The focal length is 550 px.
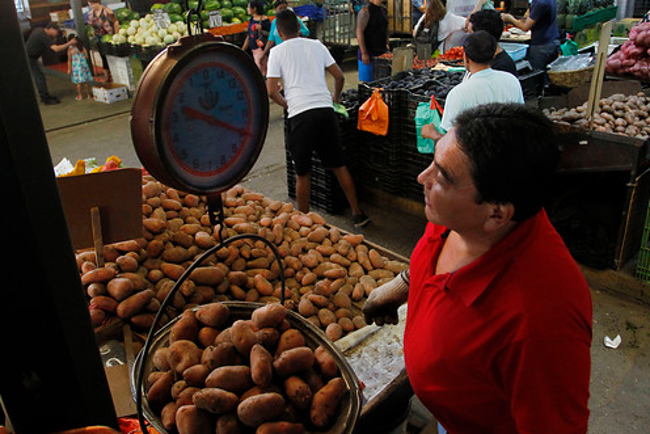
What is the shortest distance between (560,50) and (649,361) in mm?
4608

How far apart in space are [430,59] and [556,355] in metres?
6.00

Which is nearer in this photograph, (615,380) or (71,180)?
(71,180)

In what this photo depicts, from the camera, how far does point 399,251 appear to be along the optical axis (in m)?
4.75

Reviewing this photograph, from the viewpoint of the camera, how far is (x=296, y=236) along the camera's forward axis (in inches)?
134

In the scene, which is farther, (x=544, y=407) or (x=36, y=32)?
(x=36, y=32)

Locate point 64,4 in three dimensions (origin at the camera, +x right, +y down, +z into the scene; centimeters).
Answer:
(-632, -515, 1290)

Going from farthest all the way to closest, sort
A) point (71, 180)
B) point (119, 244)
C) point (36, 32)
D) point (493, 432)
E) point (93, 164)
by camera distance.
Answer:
point (36, 32), point (93, 164), point (119, 244), point (71, 180), point (493, 432)

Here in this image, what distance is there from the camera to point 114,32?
10298 mm

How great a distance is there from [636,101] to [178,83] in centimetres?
454

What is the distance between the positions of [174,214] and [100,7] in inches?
336

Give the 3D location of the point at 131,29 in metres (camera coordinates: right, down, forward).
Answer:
(-3.66, -3.55, 10.11)

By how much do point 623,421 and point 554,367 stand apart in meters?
2.21

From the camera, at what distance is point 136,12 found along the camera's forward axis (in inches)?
432

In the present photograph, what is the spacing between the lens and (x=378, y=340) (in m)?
2.46

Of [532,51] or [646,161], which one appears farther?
[532,51]

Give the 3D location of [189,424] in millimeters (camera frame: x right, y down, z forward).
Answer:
(-348, 530, 1397)

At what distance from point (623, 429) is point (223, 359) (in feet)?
7.96

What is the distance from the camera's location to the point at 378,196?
5.52m

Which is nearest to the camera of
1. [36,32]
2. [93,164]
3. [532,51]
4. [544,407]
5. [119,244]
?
[544,407]

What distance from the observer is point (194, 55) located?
4.52 ft

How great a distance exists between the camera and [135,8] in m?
11.0

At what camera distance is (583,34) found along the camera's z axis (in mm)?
10237
